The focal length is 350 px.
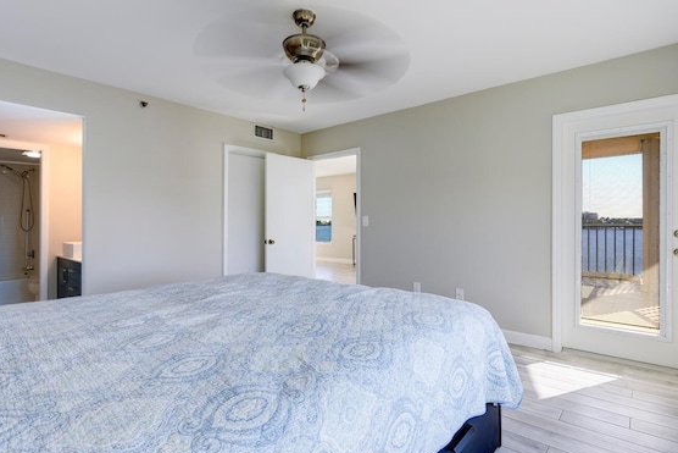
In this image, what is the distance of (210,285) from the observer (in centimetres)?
206

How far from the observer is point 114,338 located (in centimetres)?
109

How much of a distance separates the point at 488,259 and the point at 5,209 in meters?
6.79

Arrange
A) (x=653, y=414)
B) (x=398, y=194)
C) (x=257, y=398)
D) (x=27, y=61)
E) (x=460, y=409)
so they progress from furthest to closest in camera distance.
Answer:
(x=398, y=194), (x=27, y=61), (x=653, y=414), (x=460, y=409), (x=257, y=398)

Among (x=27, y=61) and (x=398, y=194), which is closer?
(x=27, y=61)

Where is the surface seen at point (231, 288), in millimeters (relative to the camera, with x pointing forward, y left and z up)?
(1951, 615, -354)

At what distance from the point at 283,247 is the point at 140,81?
7.72 ft

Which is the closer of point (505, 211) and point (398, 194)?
point (505, 211)

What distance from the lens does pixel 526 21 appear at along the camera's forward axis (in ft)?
7.46

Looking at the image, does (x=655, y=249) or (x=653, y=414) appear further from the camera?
(x=655, y=249)

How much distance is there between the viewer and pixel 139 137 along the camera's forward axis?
10.9 feet

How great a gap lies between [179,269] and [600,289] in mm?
3888

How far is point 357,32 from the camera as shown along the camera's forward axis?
2081 mm

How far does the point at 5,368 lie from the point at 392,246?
3498 millimetres

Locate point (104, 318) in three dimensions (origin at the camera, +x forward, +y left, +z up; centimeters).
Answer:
(134, 93, -36)

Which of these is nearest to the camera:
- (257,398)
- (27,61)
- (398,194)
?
(257,398)

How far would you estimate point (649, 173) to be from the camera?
9.09 ft

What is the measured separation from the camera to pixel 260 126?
442cm

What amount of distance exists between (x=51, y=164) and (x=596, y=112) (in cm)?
594

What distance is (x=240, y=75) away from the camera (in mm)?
2428

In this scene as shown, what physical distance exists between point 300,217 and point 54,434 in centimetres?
414

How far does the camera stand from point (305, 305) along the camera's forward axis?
154 centimetres

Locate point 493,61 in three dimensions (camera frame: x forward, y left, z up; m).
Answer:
(2.82, -1.21, 1.30)
